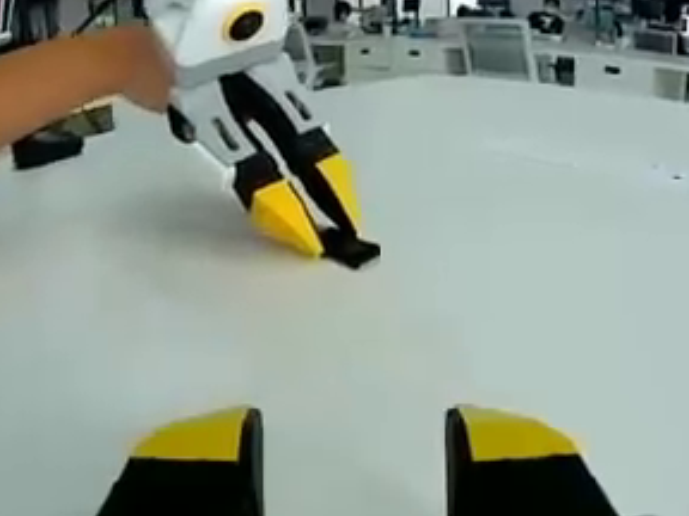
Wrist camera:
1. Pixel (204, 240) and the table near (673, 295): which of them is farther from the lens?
Pixel (204, 240).
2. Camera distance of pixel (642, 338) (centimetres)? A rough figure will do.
I'd estimate 19 centimetres.
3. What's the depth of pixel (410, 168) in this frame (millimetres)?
Somewhere near 433 millimetres.
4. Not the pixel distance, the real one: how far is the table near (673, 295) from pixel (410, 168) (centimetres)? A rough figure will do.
About 26 centimetres, straight-line.
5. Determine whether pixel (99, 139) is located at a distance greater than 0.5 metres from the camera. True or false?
True
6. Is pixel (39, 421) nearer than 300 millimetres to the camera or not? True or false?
True
